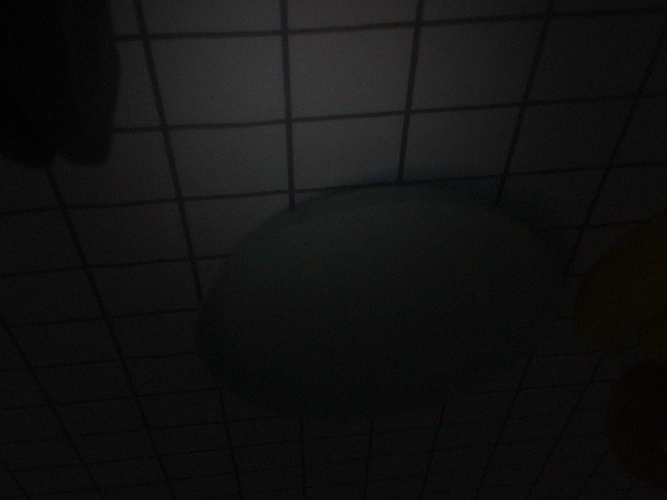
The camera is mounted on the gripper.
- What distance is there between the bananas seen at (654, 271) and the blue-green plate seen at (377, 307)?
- about 13.9 centimetres
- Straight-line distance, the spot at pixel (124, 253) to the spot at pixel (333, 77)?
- about 13.2 centimetres
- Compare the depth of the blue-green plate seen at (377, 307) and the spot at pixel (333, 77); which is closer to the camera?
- the spot at pixel (333, 77)
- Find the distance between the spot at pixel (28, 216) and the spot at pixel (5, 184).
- about 2.0 centimetres
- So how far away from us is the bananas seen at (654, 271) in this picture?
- about 35.9 centimetres
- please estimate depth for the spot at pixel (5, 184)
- about 29.8 centimetres
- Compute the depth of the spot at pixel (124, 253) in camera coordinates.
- about 33.8 centimetres
